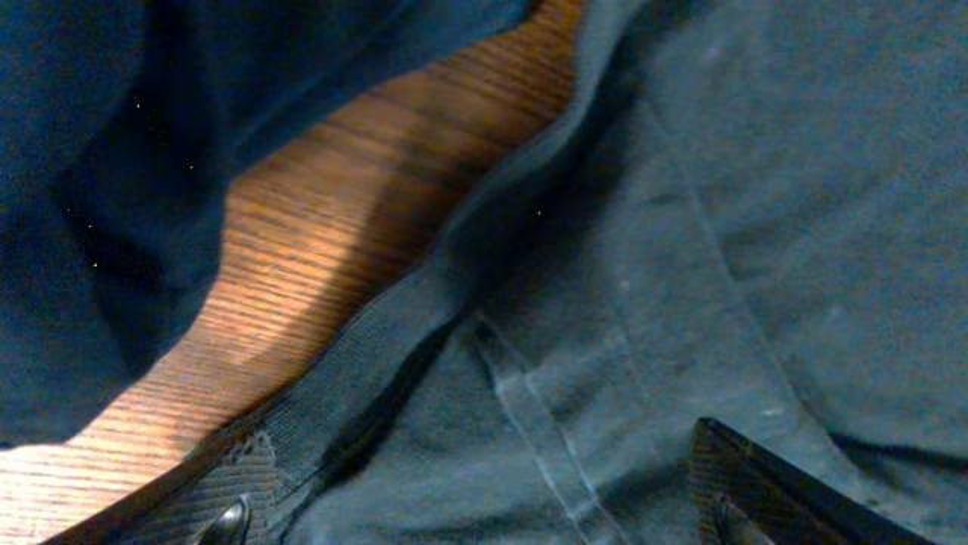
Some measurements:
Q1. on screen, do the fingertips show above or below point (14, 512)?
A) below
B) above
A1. B) above

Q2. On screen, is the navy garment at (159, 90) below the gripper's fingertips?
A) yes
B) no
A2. B) no

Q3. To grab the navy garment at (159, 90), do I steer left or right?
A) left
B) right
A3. A) left

